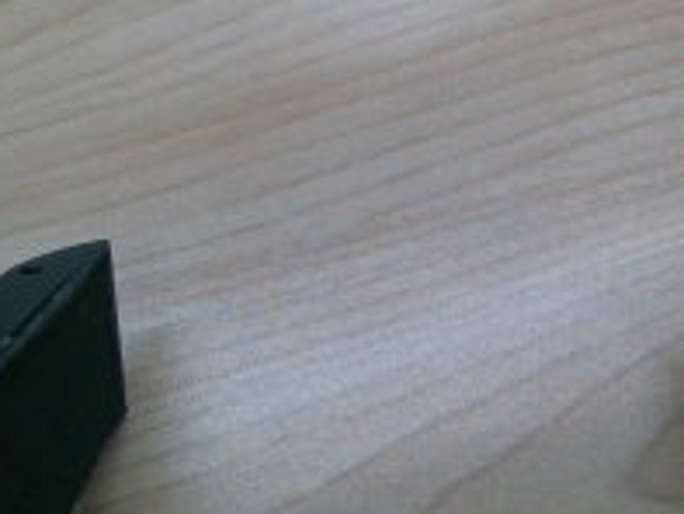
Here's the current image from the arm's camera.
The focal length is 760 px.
1. Of the spot at 227,126 and the spot at 605,387, which one is farther from the camera?
spot at 227,126
2. depth of the spot at 588,470
Answer in metres. Leave out the unit.
0.099
3. If you measured from the camera, would the spot at 487,397 or the spot at 199,119 be closer?
spot at 487,397
4. Find the depth of the spot at 411,484. Answer in metres. Leave out the unit.
0.099
5. please estimate depth for the spot at 140,289
Answer in metres. Leave out the unit.
0.112
6. How far is the spot at 487,397 located from the spot at 605,387 (metres)? Leave out the unit.
0.016
